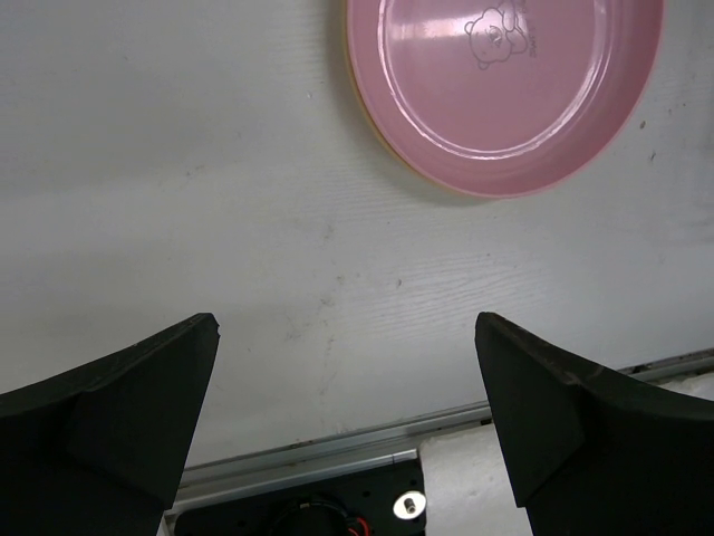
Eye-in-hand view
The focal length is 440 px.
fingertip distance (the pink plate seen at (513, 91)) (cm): 22
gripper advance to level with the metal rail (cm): 3
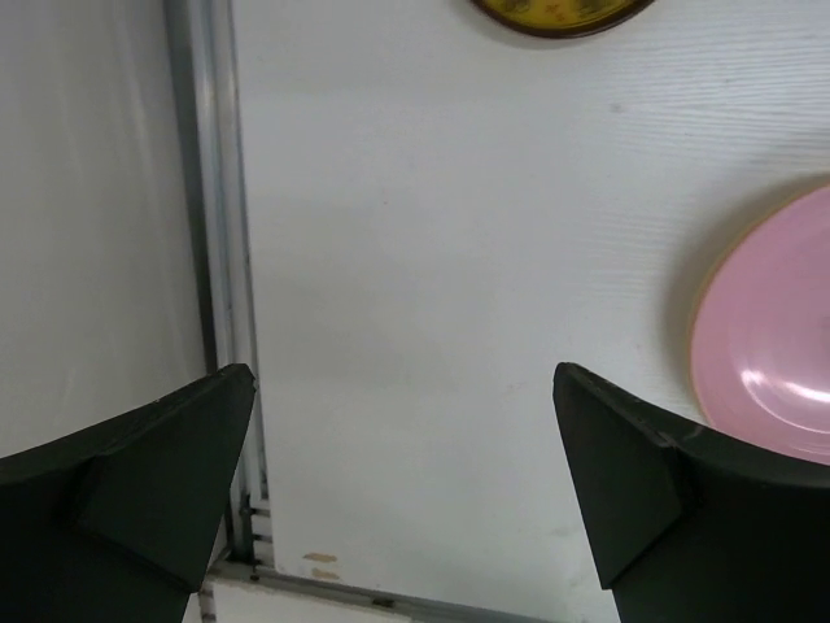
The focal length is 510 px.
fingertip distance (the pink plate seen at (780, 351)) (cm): 28
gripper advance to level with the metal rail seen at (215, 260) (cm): 21
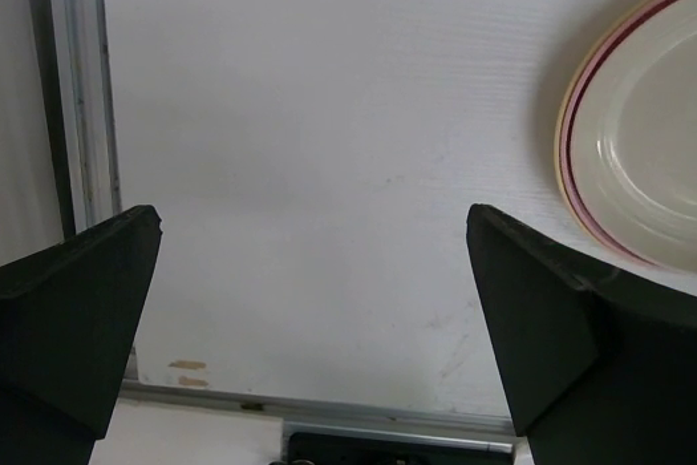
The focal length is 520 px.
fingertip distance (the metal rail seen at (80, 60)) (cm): 29
